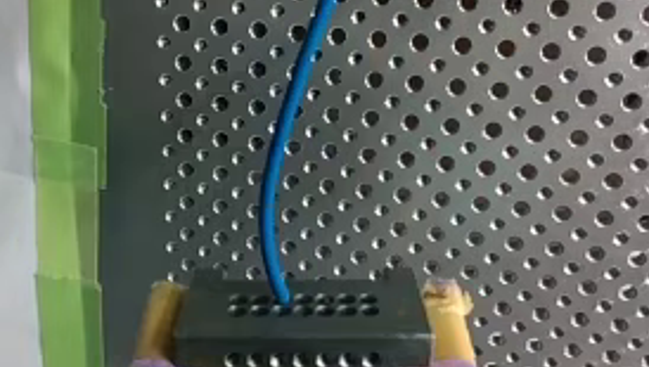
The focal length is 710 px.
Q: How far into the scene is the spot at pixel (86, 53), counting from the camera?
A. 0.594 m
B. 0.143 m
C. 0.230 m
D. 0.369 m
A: D.
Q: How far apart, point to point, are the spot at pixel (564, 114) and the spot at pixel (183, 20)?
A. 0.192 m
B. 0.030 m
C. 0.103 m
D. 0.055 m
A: A.
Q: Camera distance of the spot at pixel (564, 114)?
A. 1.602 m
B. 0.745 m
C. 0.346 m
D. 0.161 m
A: C.
